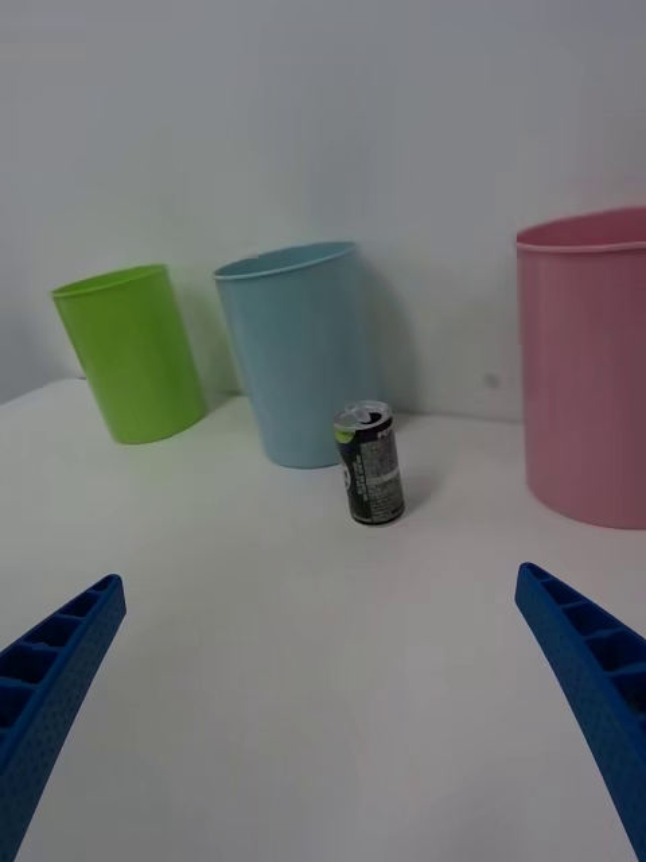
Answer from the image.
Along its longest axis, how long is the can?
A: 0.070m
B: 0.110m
B
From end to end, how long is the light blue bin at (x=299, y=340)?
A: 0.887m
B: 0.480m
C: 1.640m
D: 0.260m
D
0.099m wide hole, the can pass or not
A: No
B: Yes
B
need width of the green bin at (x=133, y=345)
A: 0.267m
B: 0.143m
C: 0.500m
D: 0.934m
B
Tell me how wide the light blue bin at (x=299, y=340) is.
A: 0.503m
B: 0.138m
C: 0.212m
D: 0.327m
B
